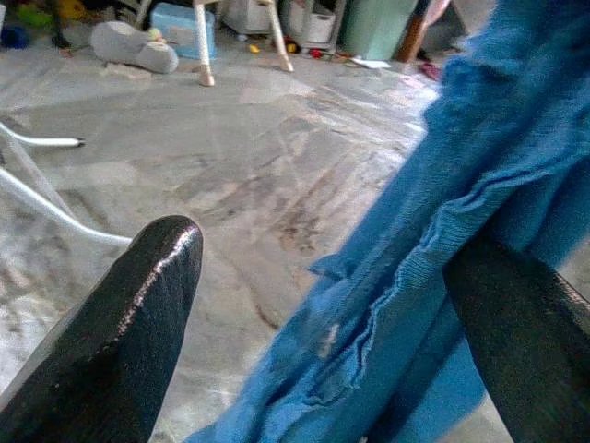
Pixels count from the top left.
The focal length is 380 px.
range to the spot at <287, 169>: 132 cm
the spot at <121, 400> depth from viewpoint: 6 cm
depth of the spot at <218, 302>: 88 cm
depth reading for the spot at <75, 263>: 87 cm
